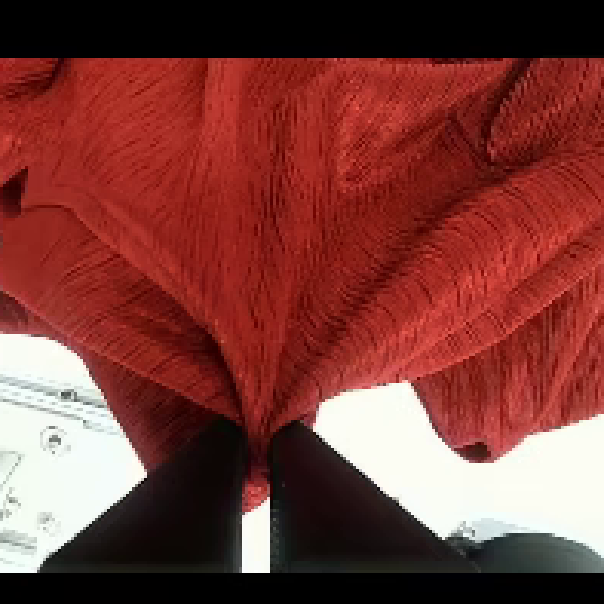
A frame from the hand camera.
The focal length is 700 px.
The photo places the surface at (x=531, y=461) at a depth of 39.0 centimetres.
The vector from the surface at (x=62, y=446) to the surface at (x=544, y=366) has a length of 27.3 centimetres.
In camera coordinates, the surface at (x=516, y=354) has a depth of 34.8 centimetres.
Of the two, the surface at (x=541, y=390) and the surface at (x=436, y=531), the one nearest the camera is the surface at (x=541, y=390).
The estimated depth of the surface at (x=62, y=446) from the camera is 40.9 centimetres.
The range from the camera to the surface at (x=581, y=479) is 39.1 centimetres.
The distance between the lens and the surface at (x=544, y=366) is 34.4 centimetres.
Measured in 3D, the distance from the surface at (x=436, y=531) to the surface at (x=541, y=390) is 12.2 centimetres.
